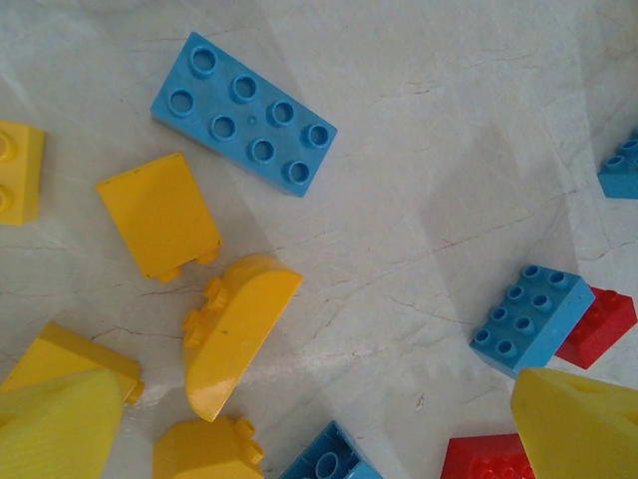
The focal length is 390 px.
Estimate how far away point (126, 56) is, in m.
0.14
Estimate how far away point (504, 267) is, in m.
0.23
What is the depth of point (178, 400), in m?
0.17
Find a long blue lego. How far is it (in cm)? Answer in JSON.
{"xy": [543, 306], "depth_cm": 20.4}
